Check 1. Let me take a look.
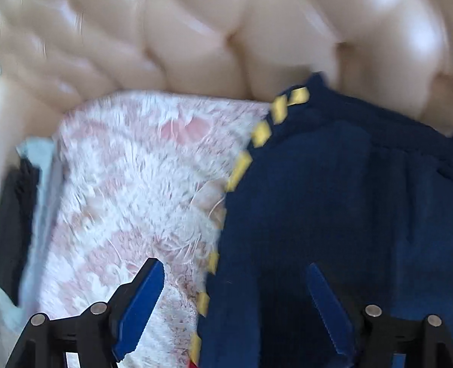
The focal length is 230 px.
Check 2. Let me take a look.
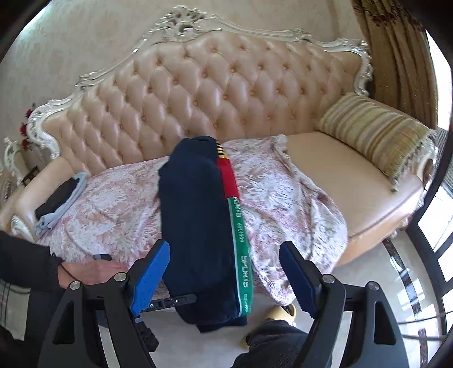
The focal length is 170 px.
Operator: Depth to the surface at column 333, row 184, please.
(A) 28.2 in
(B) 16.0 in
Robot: B
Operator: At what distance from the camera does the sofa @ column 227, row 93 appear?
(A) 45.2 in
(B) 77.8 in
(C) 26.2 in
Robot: C
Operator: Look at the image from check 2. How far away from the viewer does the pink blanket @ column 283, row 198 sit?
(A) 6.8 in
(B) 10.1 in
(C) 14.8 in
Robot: C
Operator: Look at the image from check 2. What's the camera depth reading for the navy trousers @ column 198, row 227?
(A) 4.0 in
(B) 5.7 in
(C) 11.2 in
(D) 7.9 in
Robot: C
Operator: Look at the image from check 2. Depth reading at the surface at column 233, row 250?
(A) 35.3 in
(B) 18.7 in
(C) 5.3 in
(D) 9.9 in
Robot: D
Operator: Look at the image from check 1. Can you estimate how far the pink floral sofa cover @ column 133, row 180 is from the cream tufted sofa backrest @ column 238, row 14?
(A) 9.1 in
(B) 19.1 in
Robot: A
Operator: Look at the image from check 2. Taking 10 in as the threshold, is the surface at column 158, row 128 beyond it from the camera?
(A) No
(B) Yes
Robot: B
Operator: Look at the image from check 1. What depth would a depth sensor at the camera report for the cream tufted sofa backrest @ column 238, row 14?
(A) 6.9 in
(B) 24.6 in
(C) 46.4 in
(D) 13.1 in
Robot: A
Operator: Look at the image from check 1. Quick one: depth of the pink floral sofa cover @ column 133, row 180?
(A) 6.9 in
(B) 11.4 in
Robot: B
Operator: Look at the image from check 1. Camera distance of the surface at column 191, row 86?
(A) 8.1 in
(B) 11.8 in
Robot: B
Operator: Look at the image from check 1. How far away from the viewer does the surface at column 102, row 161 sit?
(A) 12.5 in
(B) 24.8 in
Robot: A
